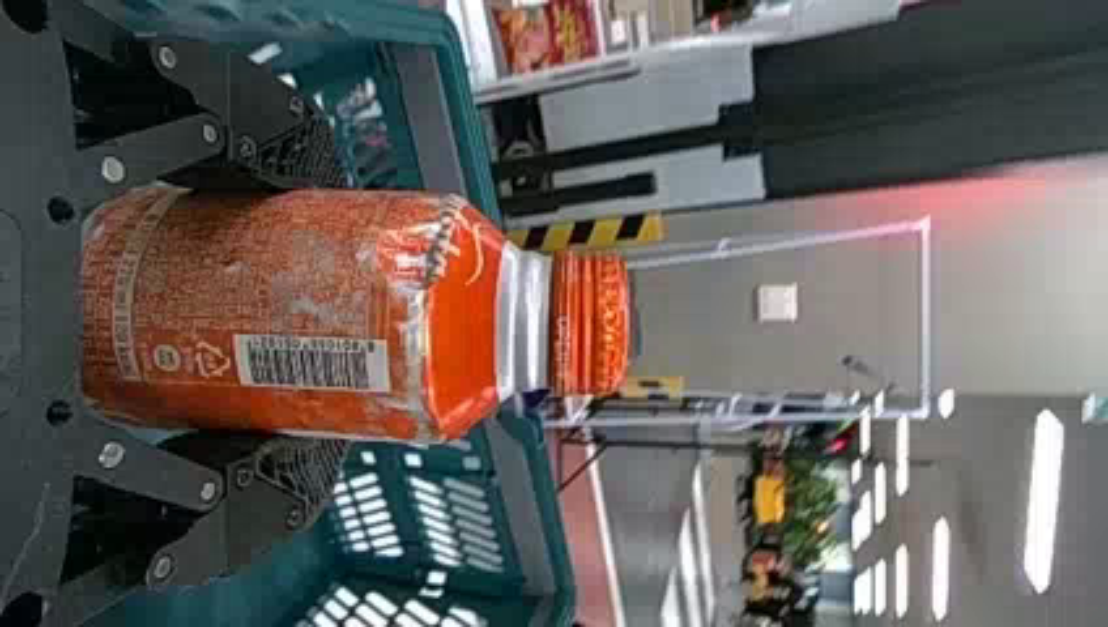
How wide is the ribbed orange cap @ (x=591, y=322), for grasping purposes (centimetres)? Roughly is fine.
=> Something like 2 centimetres.
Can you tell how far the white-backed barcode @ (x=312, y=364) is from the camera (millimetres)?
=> Approximately 124 millimetres.
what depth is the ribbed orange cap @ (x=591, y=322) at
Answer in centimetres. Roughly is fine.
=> 14 centimetres, roughly.
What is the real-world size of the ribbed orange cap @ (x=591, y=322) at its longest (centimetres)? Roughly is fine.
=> I'd say 4 centimetres.
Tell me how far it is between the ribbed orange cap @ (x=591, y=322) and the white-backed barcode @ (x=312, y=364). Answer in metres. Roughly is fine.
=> 0.07 metres or so.
